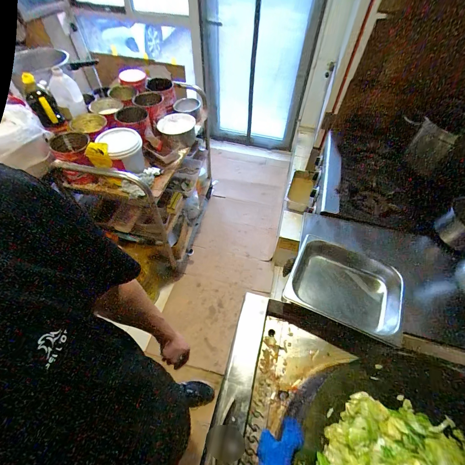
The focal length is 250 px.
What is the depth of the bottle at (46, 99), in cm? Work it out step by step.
Opposite edges: (22, 72), (60, 126)
Actual size ≈ 23.6 cm
Apparent size = √((60 − 22)² + (126 − 72)²) = 66 px
Distance from the camera = focal length × actual size / apparent size = 250 × 23.6 / 66 = 89.4 cm
